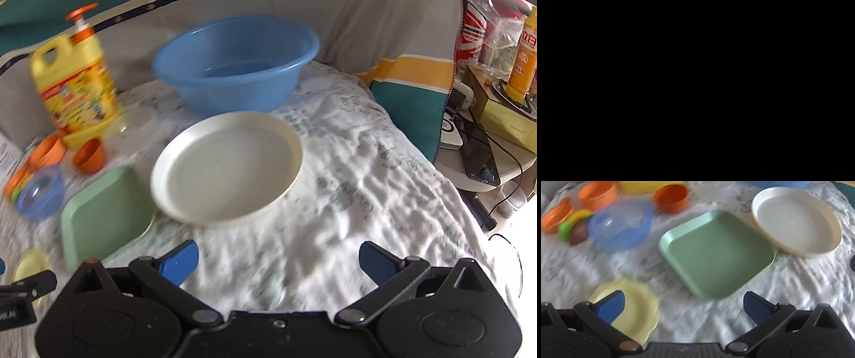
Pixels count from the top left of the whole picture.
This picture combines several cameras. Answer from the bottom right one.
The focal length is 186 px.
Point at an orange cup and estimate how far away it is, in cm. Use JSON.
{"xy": [671, 198], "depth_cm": 35.1}
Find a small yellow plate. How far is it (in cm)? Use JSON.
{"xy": [633, 309], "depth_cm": 22.0}
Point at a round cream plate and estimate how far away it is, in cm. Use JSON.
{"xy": [796, 220], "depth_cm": 30.7}
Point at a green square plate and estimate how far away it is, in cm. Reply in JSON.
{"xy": [718, 253], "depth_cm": 27.4}
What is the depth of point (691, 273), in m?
0.255
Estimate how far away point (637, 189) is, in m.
0.391
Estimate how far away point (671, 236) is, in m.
0.298
